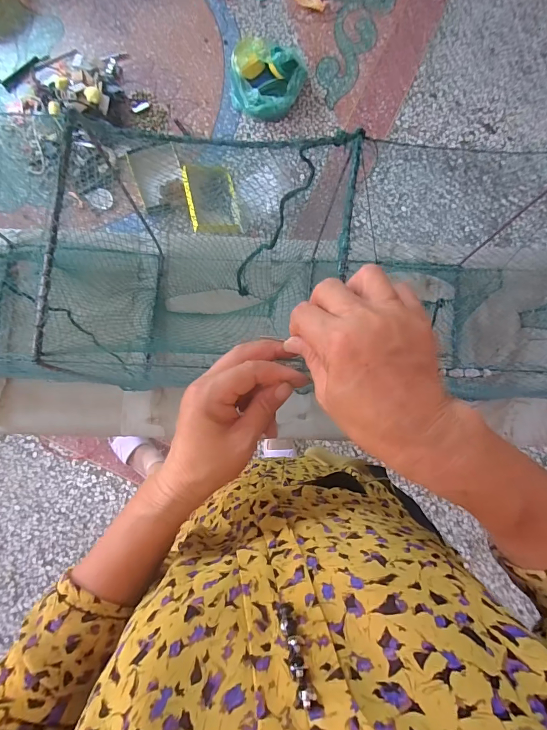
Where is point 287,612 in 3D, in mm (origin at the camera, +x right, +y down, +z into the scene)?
(8, 133, 199)

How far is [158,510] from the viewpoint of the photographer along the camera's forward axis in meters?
0.249

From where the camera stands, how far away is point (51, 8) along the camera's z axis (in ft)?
4.387

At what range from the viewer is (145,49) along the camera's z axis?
4.382 ft

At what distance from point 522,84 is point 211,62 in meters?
1.126

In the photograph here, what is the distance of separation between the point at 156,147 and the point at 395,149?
81.9 centimetres

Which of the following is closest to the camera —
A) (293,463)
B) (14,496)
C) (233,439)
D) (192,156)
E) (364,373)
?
(364,373)

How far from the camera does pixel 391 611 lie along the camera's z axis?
0.636 ft

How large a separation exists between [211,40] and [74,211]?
81.1 centimetres

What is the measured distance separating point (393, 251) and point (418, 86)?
61.5 centimetres

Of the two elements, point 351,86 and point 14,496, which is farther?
point 351,86

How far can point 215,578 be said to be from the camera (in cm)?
22.7

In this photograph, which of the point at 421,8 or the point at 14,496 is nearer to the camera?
the point at 14,496

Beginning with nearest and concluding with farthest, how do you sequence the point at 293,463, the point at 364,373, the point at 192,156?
1. the point at 364,373
2. the point at 293,463
3. the point at 192,156

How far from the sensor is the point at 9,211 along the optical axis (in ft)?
4.225

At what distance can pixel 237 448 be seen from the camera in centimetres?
25.3

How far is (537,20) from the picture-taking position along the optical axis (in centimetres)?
134.7

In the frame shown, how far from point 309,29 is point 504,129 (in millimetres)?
794

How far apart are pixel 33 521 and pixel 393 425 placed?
1288 millimetres

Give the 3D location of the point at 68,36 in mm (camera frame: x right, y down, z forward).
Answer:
(-734, -1176, 1328)

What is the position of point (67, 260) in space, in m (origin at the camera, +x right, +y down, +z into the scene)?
(-0.278, -0.141, 0.500)

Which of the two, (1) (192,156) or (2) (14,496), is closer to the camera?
(2) (14,496)

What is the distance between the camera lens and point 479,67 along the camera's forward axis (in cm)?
134.1
